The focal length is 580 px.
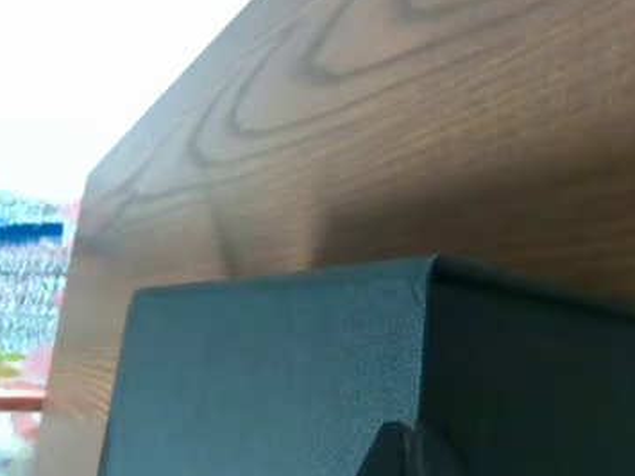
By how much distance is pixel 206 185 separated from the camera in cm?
47.9

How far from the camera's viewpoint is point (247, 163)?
41.3 cm

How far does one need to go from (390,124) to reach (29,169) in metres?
1.076

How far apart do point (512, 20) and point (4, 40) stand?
2.224ft

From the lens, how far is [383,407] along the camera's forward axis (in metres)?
0.105

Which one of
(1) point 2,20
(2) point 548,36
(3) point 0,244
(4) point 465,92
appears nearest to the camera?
(2) point 548,36

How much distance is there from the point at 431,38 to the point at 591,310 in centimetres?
16.9

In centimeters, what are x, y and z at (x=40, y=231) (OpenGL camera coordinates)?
(-51.5, 1.1, -118.3)

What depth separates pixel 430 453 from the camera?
3.11 inches

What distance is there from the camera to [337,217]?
11.62 inches

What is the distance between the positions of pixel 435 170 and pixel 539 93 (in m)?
0.055

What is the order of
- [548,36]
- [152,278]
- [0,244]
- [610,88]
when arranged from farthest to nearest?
[0,244], [152,278], [548,36], [610,88]

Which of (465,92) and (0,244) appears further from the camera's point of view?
(0,244)

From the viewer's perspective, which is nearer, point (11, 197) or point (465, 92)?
point (465, 92)

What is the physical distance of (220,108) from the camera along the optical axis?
0.487m

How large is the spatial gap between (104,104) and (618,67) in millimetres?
772

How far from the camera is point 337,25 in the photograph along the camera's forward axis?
0.339 metres

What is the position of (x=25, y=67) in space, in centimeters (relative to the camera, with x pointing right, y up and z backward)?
(-35.3, 21.0, -77.8)

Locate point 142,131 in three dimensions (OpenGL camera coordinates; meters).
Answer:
(-0.199, 0.123, -0.714)

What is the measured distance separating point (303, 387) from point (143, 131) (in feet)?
2.056

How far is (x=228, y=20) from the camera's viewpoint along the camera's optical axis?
55.7cm

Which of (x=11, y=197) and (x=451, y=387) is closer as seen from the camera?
(x=451, y=387)

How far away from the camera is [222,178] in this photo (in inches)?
17.72
